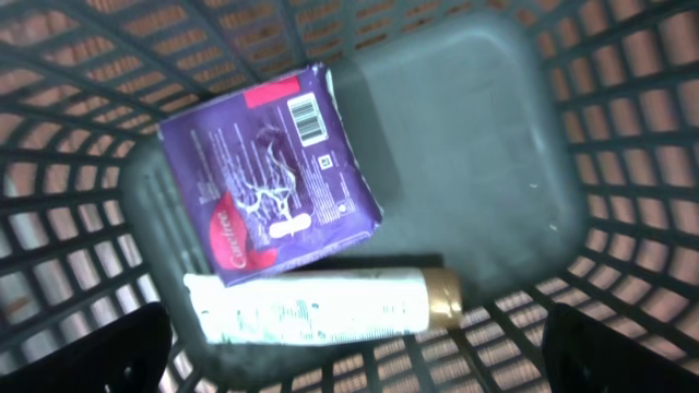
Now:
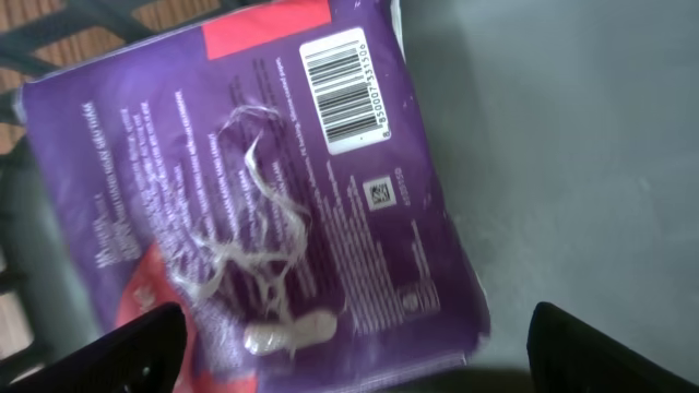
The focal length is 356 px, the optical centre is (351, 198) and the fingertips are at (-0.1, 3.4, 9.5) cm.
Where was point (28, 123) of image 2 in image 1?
[164, 141]
